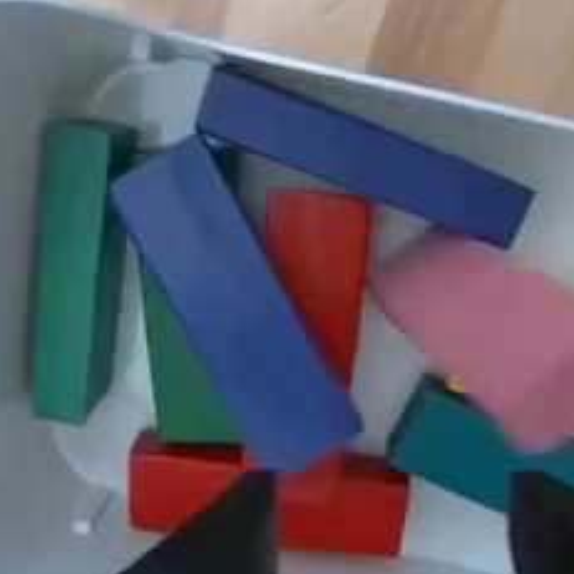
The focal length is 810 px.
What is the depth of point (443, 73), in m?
0.197
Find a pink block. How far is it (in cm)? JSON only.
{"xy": [490, 309], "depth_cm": 17.1}
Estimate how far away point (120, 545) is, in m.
0.222
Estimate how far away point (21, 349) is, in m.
0.196
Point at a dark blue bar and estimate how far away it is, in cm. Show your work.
Pixel: (287, 398)
Opposite edges: (151, 160), (318, 457)
Span in the image = sqrt((318 - 151)^2 + (457 - 160)^2) = 341 px
Real span ≈ 7.6 cm
Distance from the camera = focal length * real span / span in the image = 810 * 7.6 / 341 = 18.1 cm
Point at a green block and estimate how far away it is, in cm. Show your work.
Pixel: (88, 147)
Opposite edges: (62, 422), (91, 120)
Span in the image = sqrt((91 - 62)^2 + (422 - 120)^2) = 303 px
Real span ≈ 7.3 cm
Distance from the camera = focal length * real span / span in the image = 810 * 7.3 / 303 = 19.5 cm
